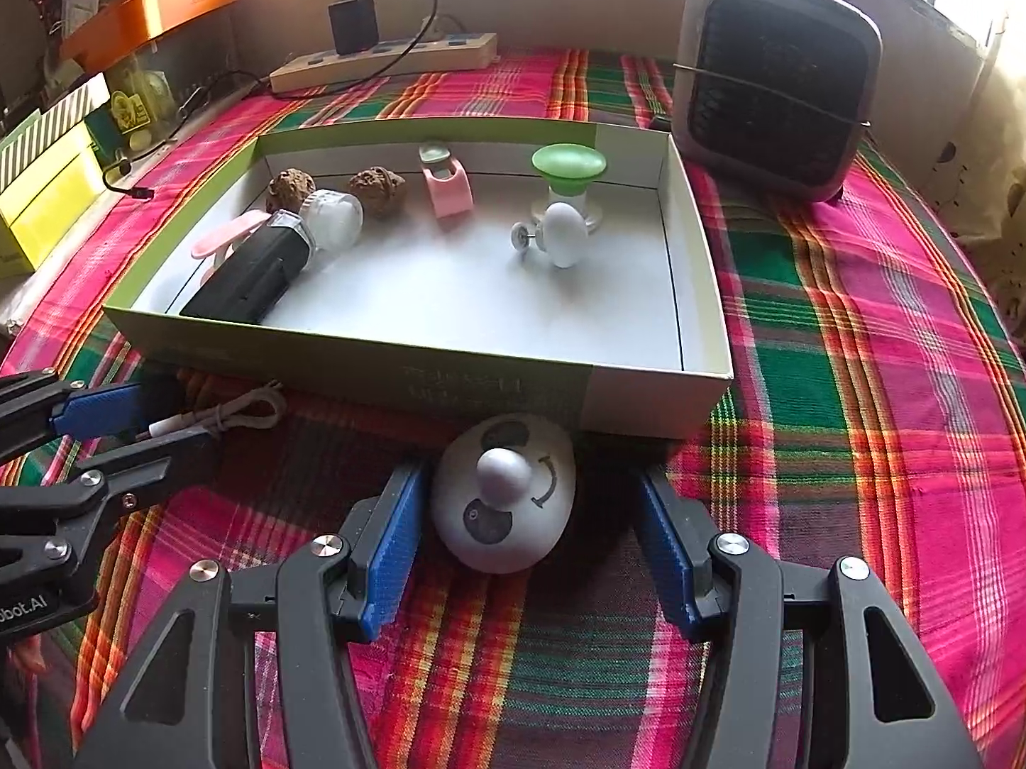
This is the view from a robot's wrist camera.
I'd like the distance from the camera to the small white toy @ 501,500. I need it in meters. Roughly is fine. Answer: 0.10
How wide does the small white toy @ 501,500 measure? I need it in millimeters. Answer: 37
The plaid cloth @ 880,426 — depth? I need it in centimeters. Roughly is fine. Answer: 13
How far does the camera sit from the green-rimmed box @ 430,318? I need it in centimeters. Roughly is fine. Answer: 16
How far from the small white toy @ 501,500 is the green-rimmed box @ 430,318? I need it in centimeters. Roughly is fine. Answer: 8
